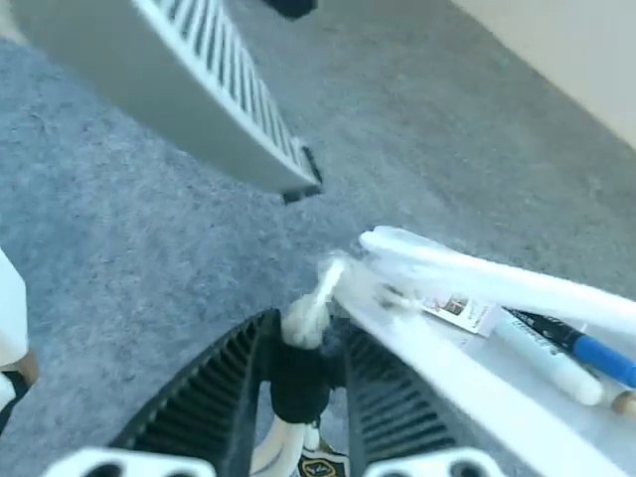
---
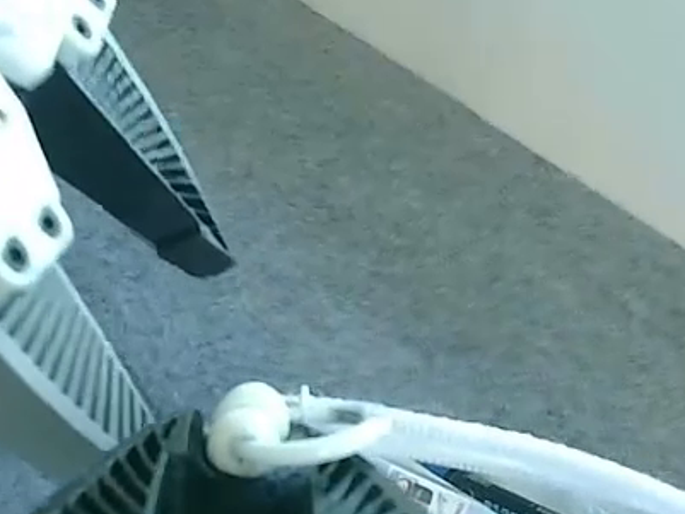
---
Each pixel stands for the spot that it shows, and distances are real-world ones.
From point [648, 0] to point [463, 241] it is nineteen centimetres.
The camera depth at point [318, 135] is fifty-three centimetres.
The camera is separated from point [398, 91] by sixty centimetres.
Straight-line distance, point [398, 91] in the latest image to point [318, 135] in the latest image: eleven centimetres.
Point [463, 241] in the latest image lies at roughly forty-seven centimetres from the camera.
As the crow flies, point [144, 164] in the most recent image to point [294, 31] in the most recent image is fifty-two centimetres.
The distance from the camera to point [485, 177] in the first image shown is thirty-six centimetres.
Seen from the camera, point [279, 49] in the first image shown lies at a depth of forty centimetres.
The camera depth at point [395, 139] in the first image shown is thirty-six centimetres.
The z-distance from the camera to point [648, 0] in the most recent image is forty-nine centimetres.
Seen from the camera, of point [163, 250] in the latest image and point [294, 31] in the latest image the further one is point [294, 31] in the latest image.
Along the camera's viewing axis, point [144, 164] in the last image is sixteen centimetres out.
